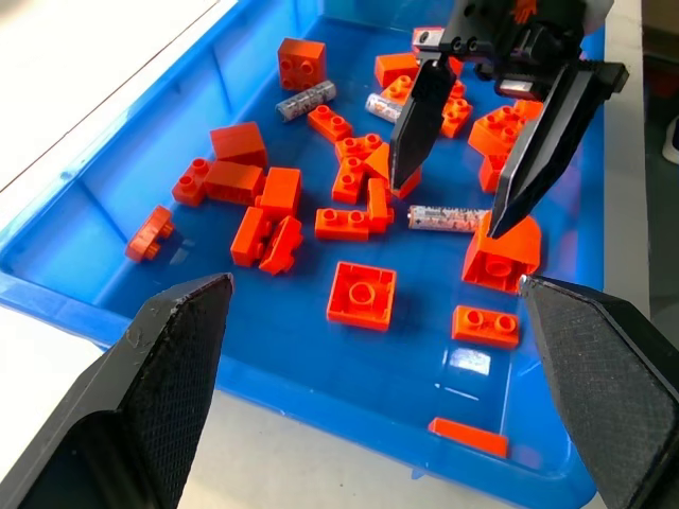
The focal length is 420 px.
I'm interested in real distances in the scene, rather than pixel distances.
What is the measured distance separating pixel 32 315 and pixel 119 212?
0.07 metres

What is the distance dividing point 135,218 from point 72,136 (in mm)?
111

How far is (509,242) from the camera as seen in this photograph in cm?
20.1

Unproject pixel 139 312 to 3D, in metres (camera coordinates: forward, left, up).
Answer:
(0.071, 0.034, -0.009)

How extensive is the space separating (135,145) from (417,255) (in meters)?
0.16

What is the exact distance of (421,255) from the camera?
0.23m

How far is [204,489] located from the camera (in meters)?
0.17

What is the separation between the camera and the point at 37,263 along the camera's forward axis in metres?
0.17

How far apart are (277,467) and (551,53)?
0.20 m

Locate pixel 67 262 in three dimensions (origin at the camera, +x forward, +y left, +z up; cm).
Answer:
(18.6, 12.2, -0.2)

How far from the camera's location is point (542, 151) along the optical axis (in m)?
0.16

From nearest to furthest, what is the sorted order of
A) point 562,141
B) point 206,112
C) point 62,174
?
point 562,141 → point 62,174 → point 206,112

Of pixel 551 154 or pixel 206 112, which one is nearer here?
pixel 551 154

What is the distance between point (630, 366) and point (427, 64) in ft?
0.60

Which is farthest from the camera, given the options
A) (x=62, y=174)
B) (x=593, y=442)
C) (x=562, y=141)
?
(x=62, y=174)

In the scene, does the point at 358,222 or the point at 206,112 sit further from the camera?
the point at 206,112

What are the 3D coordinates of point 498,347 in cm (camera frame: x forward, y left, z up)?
(20.1, -7.6, -4.3)

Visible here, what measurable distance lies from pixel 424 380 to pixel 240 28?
23.9cm

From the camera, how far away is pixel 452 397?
0.620 ft

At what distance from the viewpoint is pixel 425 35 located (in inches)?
8.27

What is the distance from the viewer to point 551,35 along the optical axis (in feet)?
0.55

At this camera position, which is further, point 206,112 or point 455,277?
point 206,112

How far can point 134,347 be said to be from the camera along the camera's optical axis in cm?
6.4
